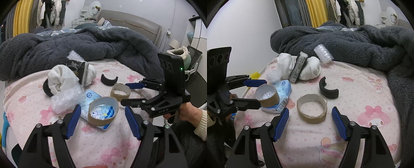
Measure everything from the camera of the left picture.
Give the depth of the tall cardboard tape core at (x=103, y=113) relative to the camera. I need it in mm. 134 mm
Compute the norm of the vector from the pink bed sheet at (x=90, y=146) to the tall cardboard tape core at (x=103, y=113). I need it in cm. 6.3 cm
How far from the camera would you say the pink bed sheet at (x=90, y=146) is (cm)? 10.1 cm
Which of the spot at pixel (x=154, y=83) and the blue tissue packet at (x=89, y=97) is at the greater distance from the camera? the spot at pixel (x=154, y=83)
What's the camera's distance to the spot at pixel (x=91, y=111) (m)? 0.134 m
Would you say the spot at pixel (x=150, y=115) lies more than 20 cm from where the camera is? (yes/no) no
